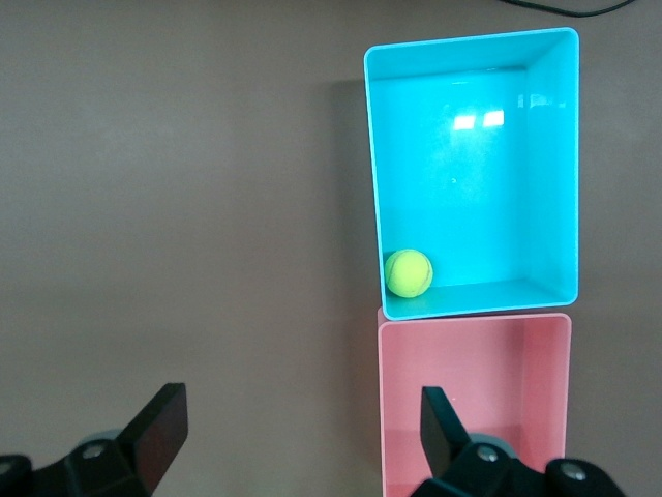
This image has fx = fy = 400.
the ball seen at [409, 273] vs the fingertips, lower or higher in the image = higher
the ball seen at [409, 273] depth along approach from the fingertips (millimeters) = 368
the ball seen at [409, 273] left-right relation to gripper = right
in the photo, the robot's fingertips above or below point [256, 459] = above
